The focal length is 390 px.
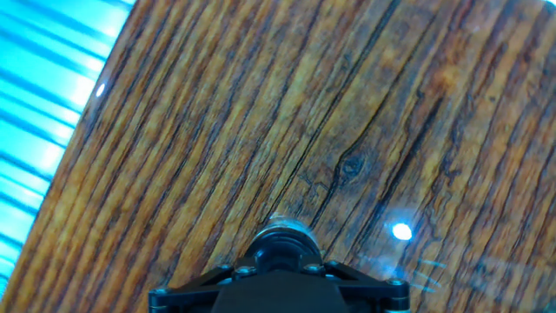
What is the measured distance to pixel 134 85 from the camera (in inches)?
16.57

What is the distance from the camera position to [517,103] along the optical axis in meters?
0.407

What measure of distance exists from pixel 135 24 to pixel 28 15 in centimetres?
11.9

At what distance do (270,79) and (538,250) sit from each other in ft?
1.081

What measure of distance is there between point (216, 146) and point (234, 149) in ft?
0.062

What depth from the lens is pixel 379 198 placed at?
0.412 m

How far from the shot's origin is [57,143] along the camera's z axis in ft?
1.391

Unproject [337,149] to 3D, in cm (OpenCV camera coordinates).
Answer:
(5.9, -1.3, 41.3)

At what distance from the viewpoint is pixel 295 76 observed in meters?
0.415

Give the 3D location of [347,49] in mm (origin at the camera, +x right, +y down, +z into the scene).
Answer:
(69, -118, 413)

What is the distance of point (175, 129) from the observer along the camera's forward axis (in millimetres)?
419

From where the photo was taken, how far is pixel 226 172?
0.418m

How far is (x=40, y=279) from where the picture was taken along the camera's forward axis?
42.6cm

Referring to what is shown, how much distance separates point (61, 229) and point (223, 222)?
0.176m

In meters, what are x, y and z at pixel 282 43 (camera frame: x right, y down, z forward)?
(0.002, -0.126, 0.415)

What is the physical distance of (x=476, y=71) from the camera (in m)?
0.408

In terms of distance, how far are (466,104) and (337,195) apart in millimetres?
162

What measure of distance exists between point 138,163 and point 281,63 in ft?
0.611
